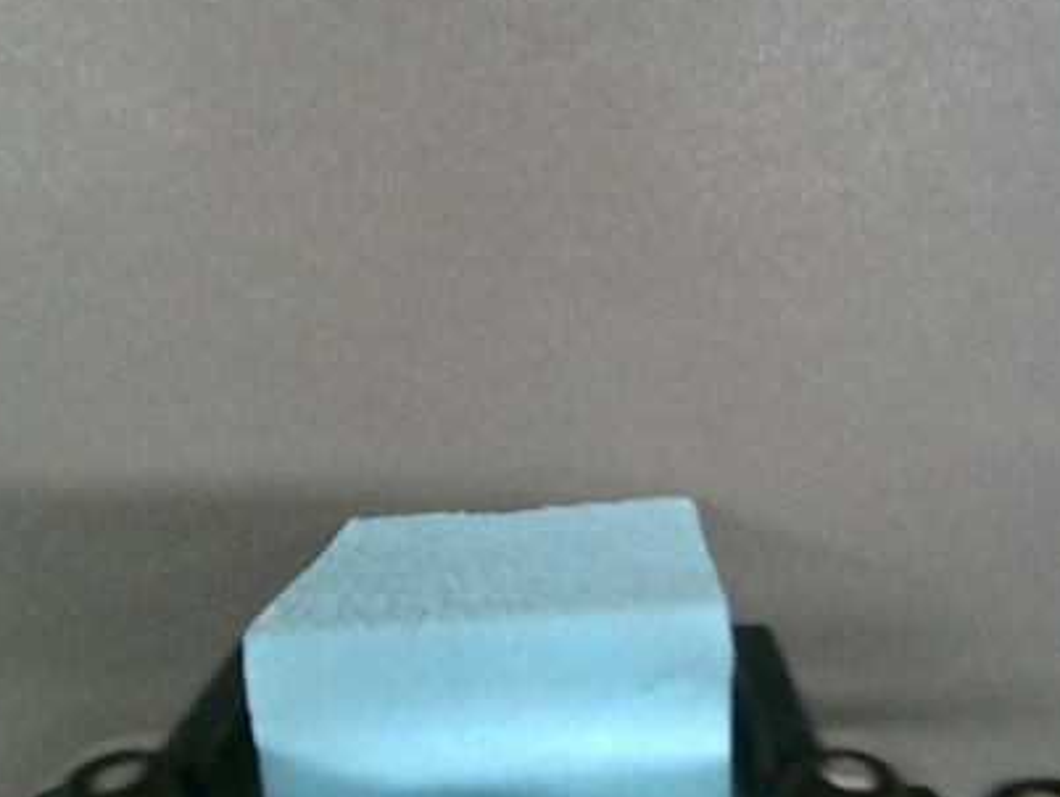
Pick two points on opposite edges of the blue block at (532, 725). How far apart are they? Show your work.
True size ≈ 5.7 cm
Edge pixels: (254, 725), (729, 725)
Size in the image = 729 − 254 = 475 px
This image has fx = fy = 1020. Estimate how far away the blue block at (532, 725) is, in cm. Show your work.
Distance = focal length × true size / size in the image = 1020 × 5.7 / 475 = 12.2 cm
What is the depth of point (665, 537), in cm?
15.5
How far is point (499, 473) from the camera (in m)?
0.177
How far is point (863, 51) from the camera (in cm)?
17.3
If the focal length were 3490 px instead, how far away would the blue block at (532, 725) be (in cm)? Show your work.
Distance = focal length × true size / size in the image = 3490 × 5.7 / 475 = 41.9 cm
